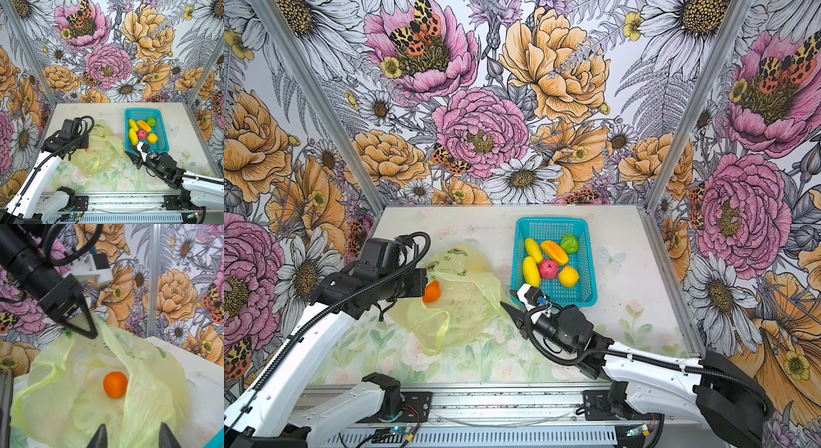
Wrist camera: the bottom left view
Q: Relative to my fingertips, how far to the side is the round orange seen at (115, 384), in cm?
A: left by 4.6cm
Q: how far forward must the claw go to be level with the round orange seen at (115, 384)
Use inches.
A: 10.3in
